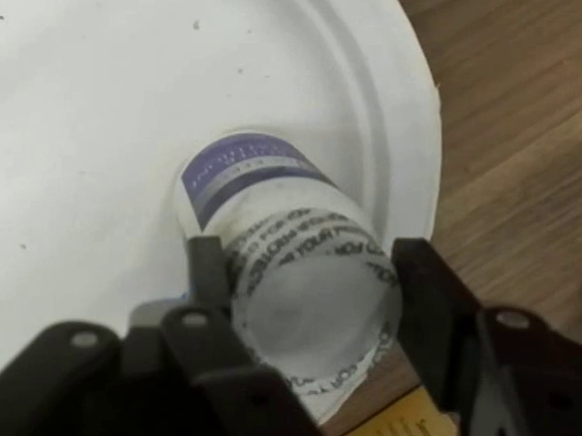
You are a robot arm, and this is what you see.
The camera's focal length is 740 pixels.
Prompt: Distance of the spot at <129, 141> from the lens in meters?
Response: 0.226

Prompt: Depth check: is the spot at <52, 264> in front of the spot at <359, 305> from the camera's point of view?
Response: no

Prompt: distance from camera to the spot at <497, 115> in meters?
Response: 0.251

